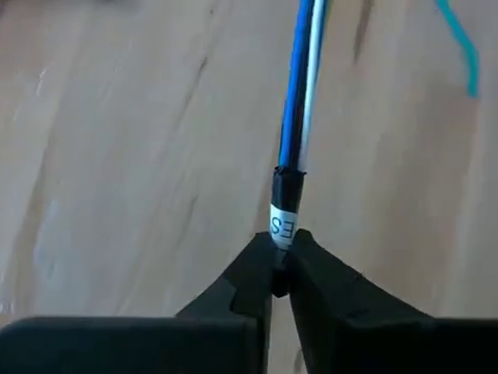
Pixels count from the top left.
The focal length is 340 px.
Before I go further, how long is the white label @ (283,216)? 11 mm
